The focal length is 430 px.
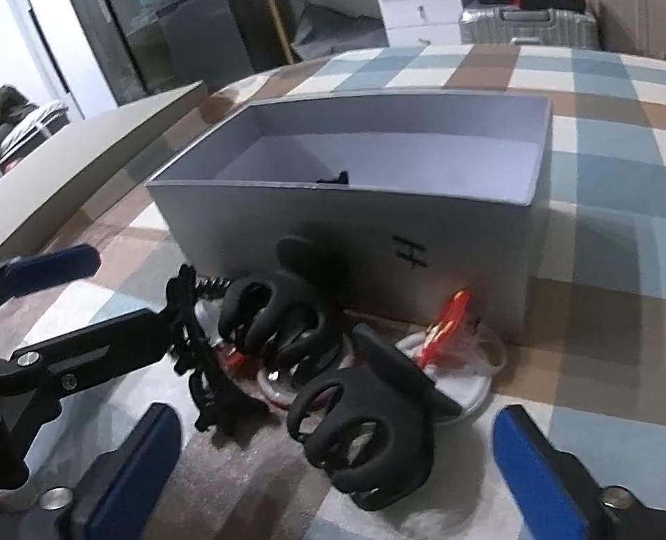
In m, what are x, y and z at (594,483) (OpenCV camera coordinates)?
(0.054, 0.043, 0.067)

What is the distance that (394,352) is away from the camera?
11.6 centimetres

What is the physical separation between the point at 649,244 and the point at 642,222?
0.061 ft

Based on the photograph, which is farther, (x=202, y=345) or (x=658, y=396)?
(x=202, y=345)

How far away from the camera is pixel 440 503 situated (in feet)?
0.384

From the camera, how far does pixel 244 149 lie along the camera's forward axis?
0.260 m

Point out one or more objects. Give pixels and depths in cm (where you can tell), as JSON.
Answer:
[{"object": "red charm", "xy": [445, 329], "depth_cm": 13.9}, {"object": "white ring", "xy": [466, 364]}, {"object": "open grey box", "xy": [328, 226], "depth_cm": 16.0}]

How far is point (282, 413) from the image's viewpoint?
0.158 meters

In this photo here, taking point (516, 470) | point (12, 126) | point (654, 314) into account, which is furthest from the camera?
point (12, 126)

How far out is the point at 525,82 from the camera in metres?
0.353

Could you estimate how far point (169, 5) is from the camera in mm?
1791

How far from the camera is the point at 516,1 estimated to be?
110.0 centimetres

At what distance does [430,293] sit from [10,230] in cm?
37.1

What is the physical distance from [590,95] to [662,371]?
0.289m

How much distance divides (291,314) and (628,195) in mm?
199

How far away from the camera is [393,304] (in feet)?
0.566

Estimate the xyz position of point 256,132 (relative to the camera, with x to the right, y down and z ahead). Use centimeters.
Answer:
(-5.0, -9.0, 26.6)

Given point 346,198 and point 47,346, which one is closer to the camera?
point 47,346
